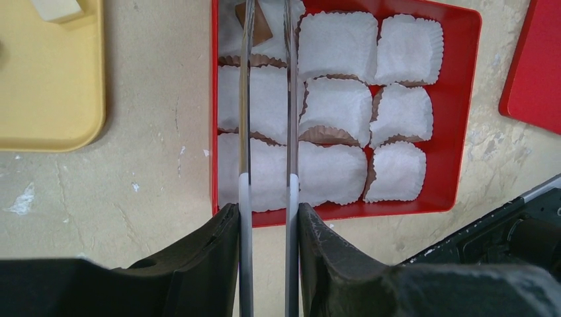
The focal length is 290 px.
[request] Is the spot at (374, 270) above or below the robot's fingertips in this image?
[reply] The spot at (374, 270) appears below the robot's fingertips in the image.
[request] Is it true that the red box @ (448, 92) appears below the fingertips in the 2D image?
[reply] No.
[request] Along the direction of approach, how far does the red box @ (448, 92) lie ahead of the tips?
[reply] Approximately 17.5 cm.
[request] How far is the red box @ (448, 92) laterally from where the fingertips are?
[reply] Best guess: 18.2 cm right.
